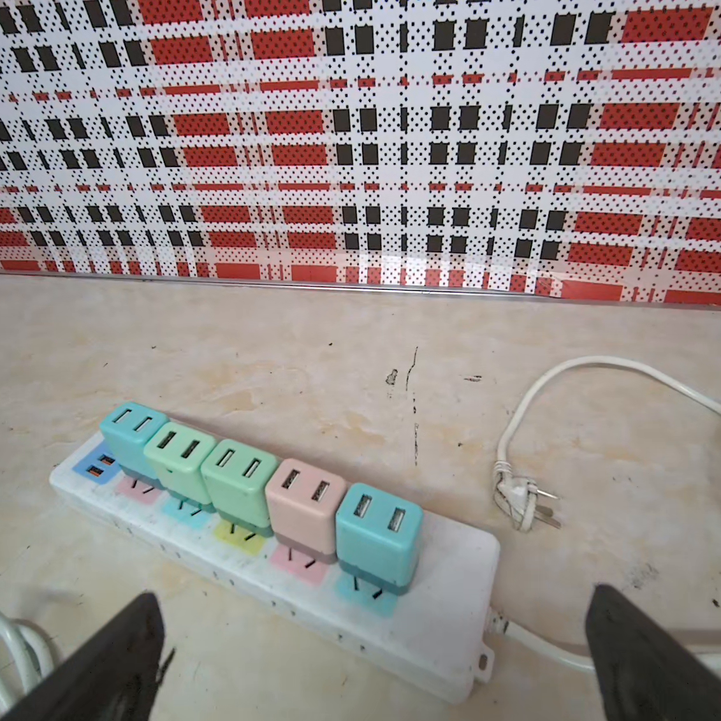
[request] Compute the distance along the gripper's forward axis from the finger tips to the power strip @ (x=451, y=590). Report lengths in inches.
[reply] around 3.6 in
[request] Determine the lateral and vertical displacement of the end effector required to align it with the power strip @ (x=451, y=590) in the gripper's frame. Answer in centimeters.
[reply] 4.5 cm to the right and 11.0 cm down
